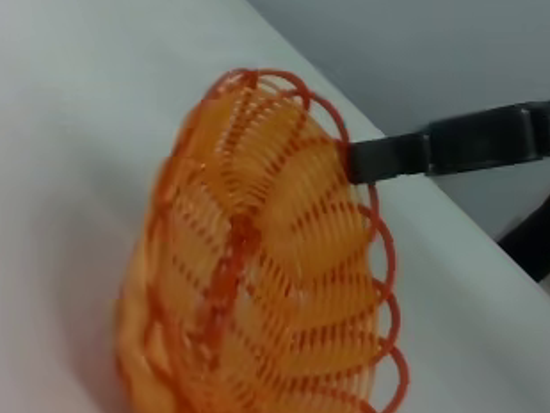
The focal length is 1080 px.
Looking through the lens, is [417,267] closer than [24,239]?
No

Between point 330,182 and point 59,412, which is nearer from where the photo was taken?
point 59,412

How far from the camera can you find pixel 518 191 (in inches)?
33.25

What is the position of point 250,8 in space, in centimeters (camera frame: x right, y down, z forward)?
(-2.0, -15.7, 84.9)

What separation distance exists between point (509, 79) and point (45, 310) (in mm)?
512

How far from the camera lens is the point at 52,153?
469mm

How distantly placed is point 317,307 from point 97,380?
9.6 centimetres

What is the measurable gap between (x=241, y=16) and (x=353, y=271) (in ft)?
1.397

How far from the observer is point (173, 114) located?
0.590 m

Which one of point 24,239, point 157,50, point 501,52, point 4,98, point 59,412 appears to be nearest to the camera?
point 59,412

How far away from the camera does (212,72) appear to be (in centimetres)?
68.2

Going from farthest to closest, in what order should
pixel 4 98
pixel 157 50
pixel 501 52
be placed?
pixel 501 52 → pixel 157 50 → pixel 4 98

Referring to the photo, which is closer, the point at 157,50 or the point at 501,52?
the point at 157,50

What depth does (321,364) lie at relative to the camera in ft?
1.361

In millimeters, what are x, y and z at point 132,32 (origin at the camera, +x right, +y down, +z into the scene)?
(-85, -103, 638)

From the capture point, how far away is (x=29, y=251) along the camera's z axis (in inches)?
15.92

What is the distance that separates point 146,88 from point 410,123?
0.307 metres

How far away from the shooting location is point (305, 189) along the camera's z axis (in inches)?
17.06

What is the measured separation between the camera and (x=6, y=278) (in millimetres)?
383

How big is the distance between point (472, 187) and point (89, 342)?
0.521 m

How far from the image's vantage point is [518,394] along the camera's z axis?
2.058 ft

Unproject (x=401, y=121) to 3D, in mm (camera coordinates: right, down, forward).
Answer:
(99, -66, 846)

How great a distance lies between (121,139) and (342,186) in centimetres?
14.2
